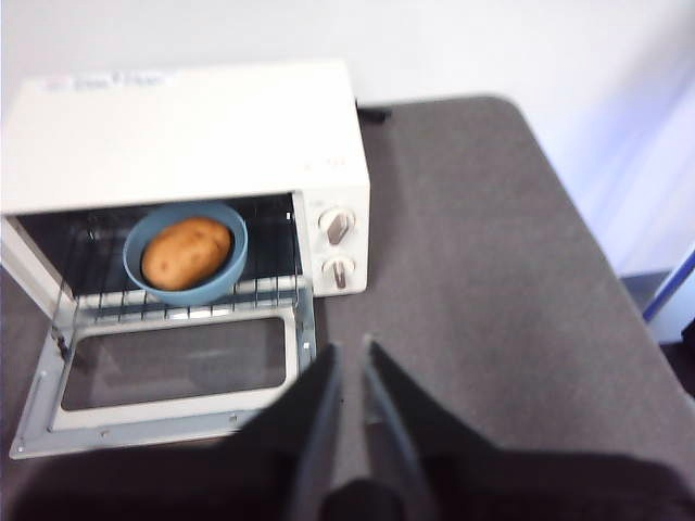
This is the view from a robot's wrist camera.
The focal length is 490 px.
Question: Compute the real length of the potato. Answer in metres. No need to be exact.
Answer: About 0.09 m.

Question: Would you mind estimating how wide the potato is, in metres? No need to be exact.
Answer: About 0.06 m.

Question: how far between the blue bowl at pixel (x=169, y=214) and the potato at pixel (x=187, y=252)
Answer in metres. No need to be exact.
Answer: About 0.05 m.

